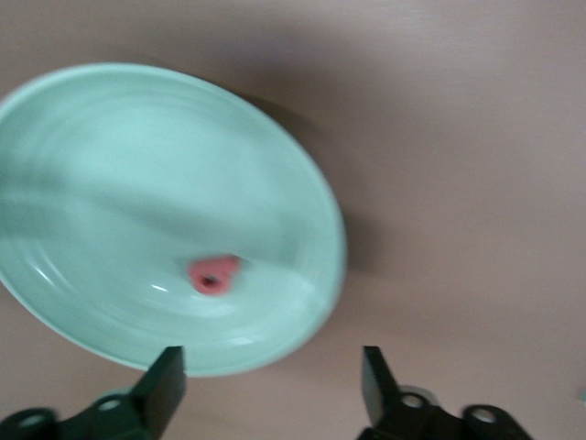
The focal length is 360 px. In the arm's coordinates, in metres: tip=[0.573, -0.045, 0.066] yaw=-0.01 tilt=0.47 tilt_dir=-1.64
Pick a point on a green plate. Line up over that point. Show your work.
Green plate: pixel (83, 137)
Where the gripper would land: (281, 266)
Gap right in the image: about -0.100 m
Gap up in the image: about 0.083 m
Image right, in the arm's axes = (cos(yaw), sin(yaw)) = (cos(-0.01), sin(-0.01)) = (1.000, -0.010)
Image up, in the arm's axes = (-sin(yaw), cos(yaw)) = (0.010, 1.000)
Move = gap right * image right + gap up * image up = -0.100 * (1.000, -0.010) + 0.083 * (0.010, 1.000) = (-0.099, 0.084) m
Target = tip + move = (0.573, -0.045) + (-0.099, 0.084) = (0.474, 0.039) m
Distance to move = sqrt((-0.099)^2 + 0.084^2) = 0.130 m
Lined up to begin with (within 0.02 m)? 0.130 >= 0.02, so no
